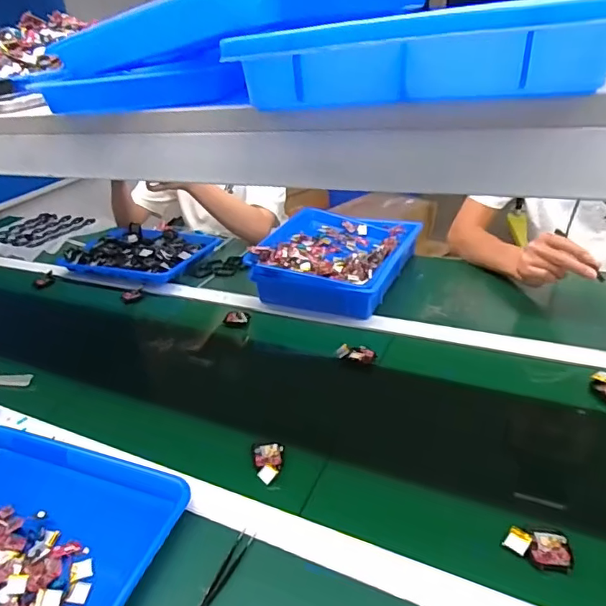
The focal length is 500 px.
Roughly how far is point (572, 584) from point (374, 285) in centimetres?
50.3

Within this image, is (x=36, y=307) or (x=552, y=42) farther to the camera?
(x=36, y=307)

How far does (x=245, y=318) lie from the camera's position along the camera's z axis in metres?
0.872

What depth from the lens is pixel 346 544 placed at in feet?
1.741

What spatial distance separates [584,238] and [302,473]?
2.462 feet

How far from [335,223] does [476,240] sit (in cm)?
28.8

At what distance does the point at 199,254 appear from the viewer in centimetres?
109.7

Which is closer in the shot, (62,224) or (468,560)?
(468,560)

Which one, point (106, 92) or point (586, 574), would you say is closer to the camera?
point (106, 92)

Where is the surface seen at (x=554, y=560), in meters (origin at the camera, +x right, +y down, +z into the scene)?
(0.228, 0.238, 0.491)

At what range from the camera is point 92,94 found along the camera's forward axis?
1.297 ft

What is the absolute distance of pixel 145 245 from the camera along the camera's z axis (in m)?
1.153

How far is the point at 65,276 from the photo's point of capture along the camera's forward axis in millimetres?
1100

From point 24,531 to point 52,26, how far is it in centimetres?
62.9

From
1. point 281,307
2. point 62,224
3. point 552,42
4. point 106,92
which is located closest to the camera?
point 552,42

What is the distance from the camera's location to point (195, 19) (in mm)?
330

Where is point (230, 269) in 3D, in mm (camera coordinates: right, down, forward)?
(-165, -73, 1093)

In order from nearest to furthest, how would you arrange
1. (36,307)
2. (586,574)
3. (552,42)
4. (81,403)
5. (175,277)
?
1. (552,42)
2. (586,574)
3. (81,403)
4. (175,277)
5. (36,307)

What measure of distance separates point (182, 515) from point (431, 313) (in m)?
0.533

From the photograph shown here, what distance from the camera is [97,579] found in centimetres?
46.9

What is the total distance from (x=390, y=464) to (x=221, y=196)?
81.2cm

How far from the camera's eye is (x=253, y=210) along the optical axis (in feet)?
3.835

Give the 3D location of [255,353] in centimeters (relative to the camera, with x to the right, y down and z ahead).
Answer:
(-14.2, 14.4, 142.3)
